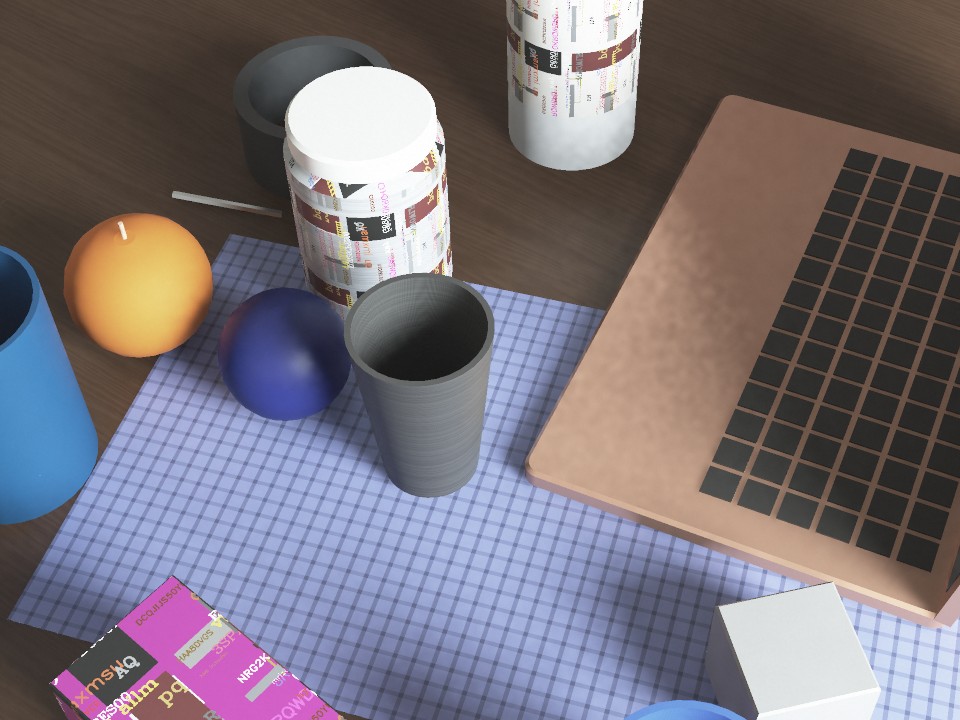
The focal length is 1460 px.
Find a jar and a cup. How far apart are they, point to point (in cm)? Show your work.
Jar: at (366, 182), depth ≈ 70.2 cm
Cup: at (423, 348), depth ≈ 70.4 cm
Difference across the image ≈ 8.4 cm
Depth difference = 70.4 - 70.2 = 0.2 cm
Straight-line distance = √(difference across the image² + depth difference²) = √(8.4² + 0.2²) = 8.4 cm
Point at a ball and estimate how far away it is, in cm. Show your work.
Pixel: (284, 354)
Opposite edges: (273, 289), (293, 419)
Span in pixels = √((293 - 273)² + (419 - 289)²) = 132 px
True span ≈ 6.5 cm
Depth = focal length · true span / span in pixels = 1460 · 6.5 / 132 = 71.9 cm
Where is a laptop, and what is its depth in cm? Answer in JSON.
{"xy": [785, 364], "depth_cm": 74.5}
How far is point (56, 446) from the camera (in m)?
0.69
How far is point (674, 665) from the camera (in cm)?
65.2
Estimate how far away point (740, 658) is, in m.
0.59
